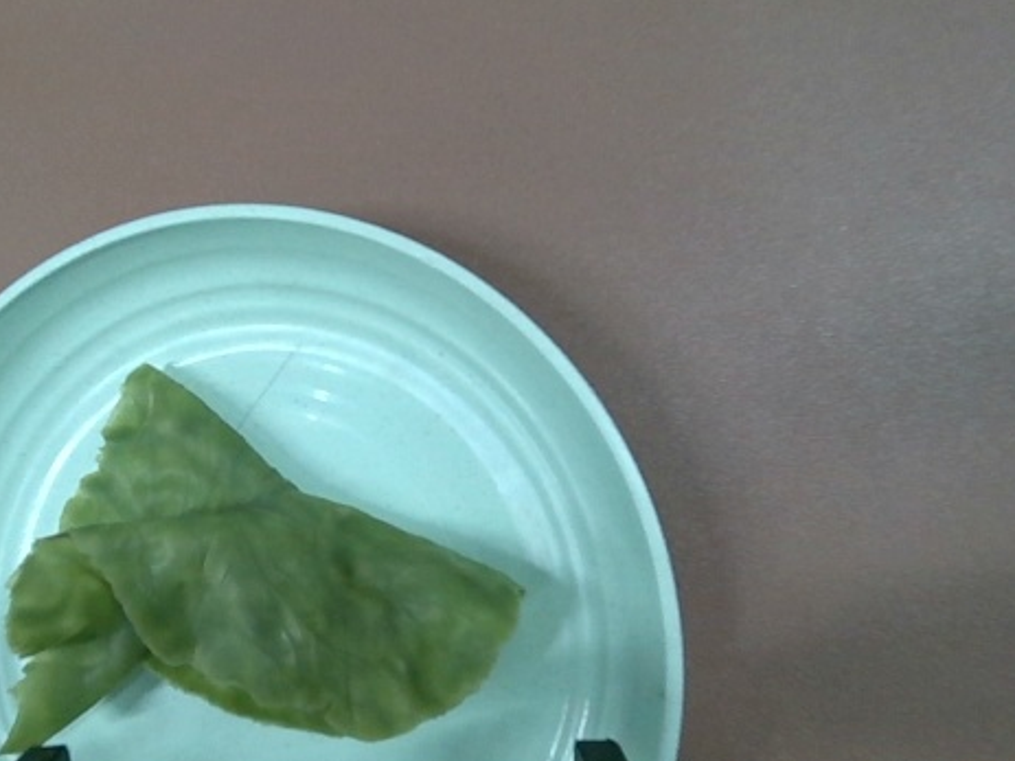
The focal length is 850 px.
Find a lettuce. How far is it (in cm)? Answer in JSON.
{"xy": [257, 597], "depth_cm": 17.5}
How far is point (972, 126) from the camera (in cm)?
17.8
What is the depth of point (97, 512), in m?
0.201
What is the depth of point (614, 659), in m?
0.178
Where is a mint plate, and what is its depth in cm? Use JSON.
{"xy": [595, 490], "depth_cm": 17.7}
